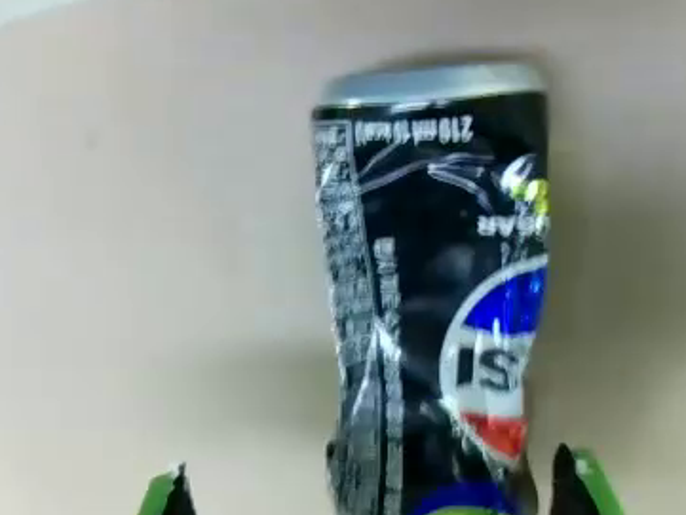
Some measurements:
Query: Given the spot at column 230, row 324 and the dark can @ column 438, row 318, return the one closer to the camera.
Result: the dark can @ column 438, row 318
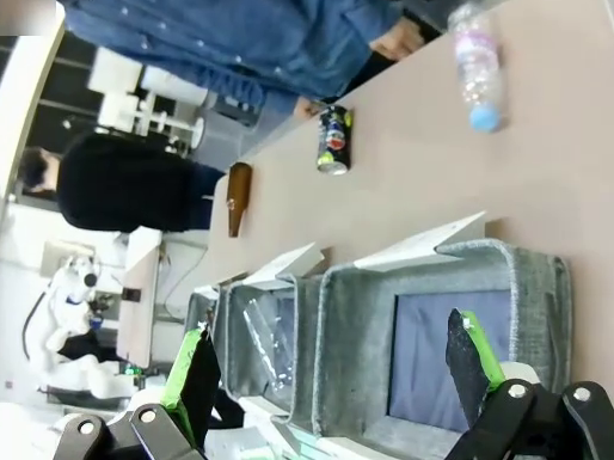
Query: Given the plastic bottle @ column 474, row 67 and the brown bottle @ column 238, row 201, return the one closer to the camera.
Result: the plastic bottle
